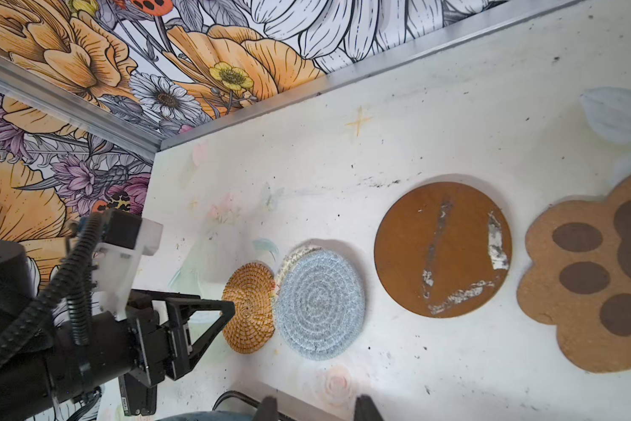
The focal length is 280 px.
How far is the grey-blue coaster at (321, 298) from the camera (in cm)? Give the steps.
Real span ≈ 10.5 cm
Edges: (290, 347), (351, 266)
Span in the image = √((351 - 290)² + (347 - 266)²) = 101 px
Depth = focal length × real span / span in the image = 280 × 10.5 / 101 = 29.1 cm
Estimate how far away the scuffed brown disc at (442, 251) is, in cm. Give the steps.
Real span ≈ 10.7 cm
Edges: (442, 182), (442, 317)
Span in the image = 317 - 182 = 135 px
Depth = focal length × real span / span in the image = 280 × 10.7 / 135 = 22.2 cm
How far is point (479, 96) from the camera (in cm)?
25.5
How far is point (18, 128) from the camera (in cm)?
52.1
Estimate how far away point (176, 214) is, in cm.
53.8
